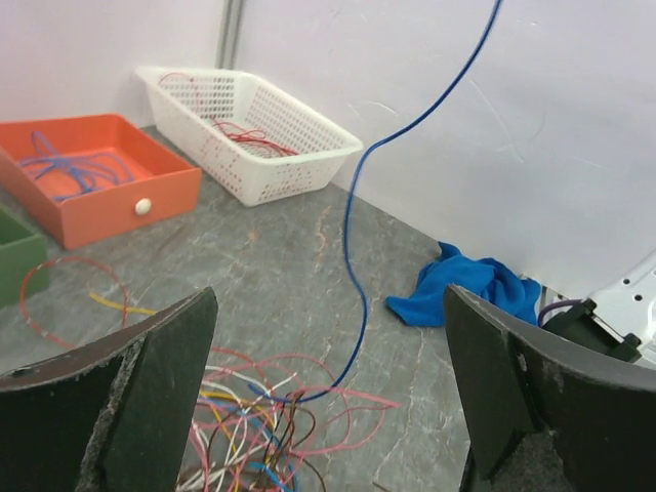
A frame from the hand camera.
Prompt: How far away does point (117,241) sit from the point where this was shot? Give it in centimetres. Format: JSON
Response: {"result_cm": 48.8}

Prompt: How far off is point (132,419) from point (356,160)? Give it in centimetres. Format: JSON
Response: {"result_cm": 75.2}

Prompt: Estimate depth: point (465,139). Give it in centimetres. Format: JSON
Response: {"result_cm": 69.2}

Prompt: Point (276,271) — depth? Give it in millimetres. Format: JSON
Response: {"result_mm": 537}

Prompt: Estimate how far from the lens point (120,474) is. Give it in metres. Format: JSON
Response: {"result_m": 0.081}

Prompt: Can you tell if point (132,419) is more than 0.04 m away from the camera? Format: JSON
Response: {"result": true}

